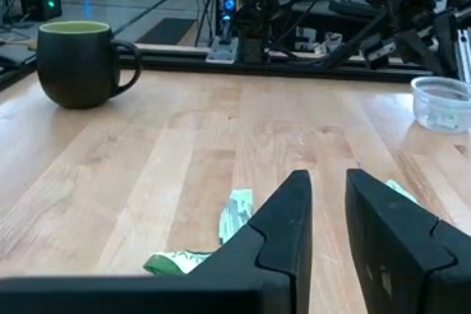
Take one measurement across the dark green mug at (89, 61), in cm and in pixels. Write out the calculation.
Real size ≈ 11.7 cm
Opposite edges: (89, 22), (89, 107)
Size in pixels = 107 - 22 = 85 px
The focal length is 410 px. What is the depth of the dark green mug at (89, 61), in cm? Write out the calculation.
Distance = focal length * real size / size in pixels = 410 * 11.7 / 85 = 56.4 cm
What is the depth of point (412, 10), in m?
0.58
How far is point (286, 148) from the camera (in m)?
0.50
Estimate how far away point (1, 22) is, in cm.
363.6
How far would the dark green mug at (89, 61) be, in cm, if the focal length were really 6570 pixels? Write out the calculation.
Distance = focal length * real size / size in pixels = 6570 * 11.7 / 85 = 904.3 cm
